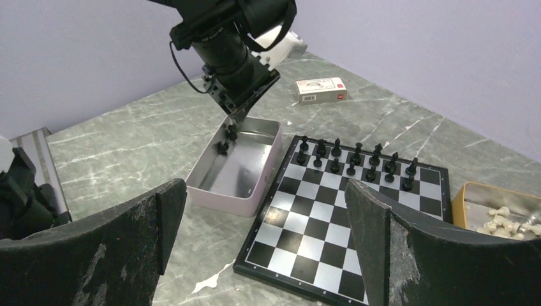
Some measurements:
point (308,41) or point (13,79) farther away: Point (308,41)
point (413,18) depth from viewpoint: 22.7 inches
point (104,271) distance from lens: 3.2 inches
